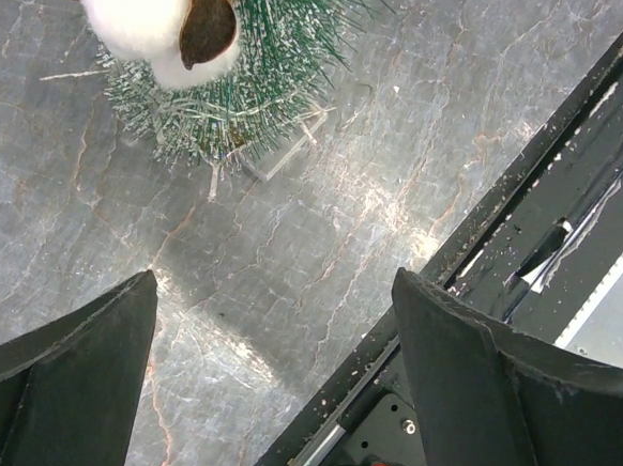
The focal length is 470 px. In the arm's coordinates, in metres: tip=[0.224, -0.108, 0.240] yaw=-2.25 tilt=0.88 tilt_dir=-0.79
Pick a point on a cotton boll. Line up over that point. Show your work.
Cotton boll: pixel (133, 2)
Spot straight below the gripper: (241, 244)
Gap right in the picture ≈ -0.037 m
Gap up in the picture ≈ 0.070 m
Picture right, in the arm's axes = (cos(yaw), sin(yaw)) = (cos(-2.25), sin(-2.25)) = (-0.628, -0.778)
Picture up, in the arm's axes = (-sin(yaw), cos(yaw)) = (0.778, -0.628)
Move = gap right × picture right + gap up × picture up = -0.037 × (-0.628, -0.778) + 0.070 × (0.778, -0.628) = (0.078, -0.015) m
Goal = tip + move = (0.224, -0.108) + (0.078, -0.015) = (0.302, -0.123) m
Distance to move = √(0.078² + (-0.015)²) = 0.079 m
Already lined up (within 0.02 m)? 0.079 ≥ 0.02, so no
